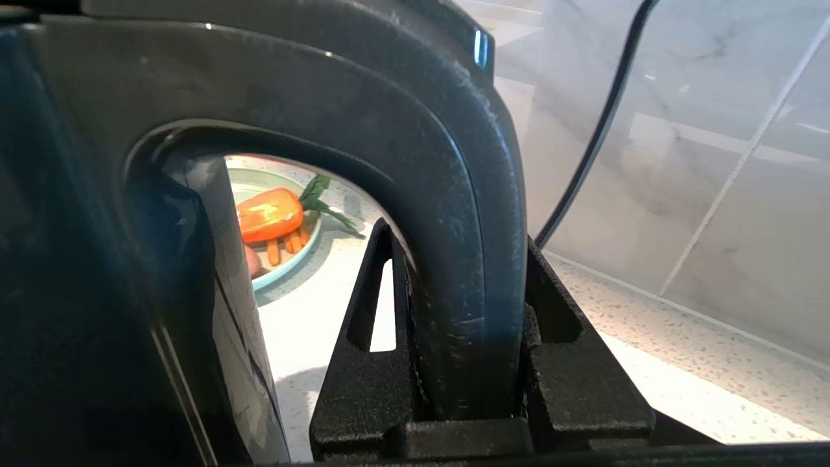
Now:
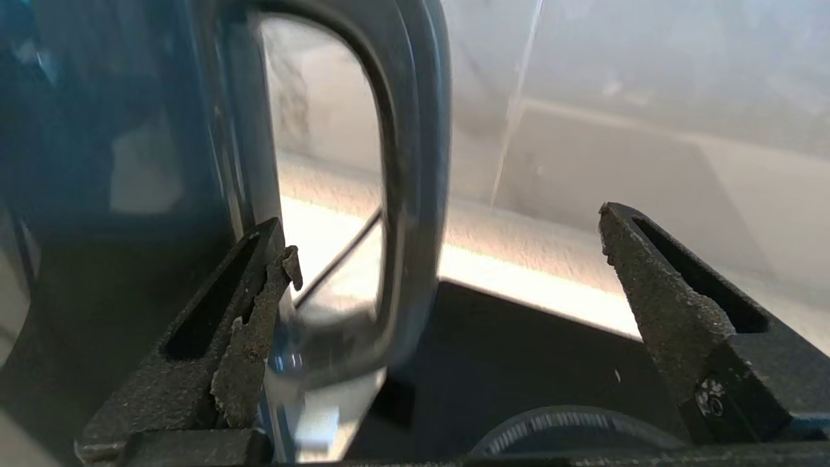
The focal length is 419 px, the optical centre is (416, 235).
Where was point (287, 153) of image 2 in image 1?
hidden
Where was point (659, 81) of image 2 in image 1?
out of view
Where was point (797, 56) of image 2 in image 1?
out of view
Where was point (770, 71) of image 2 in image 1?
out of view
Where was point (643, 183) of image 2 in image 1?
out of view
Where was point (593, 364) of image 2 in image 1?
out of view
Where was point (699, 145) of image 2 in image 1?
out of view
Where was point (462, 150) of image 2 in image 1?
[633, 227]
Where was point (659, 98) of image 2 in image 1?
out of view
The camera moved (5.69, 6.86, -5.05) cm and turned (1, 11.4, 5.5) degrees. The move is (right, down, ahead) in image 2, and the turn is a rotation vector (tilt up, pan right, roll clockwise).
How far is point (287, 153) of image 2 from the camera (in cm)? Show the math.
Same point in image 1: hidden, so can't triangulate
Depth ~ 43.4 cm
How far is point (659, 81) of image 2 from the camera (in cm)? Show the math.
Same point in image 1: out of view, so can't triangulate
Depth ~ 28.5 cm
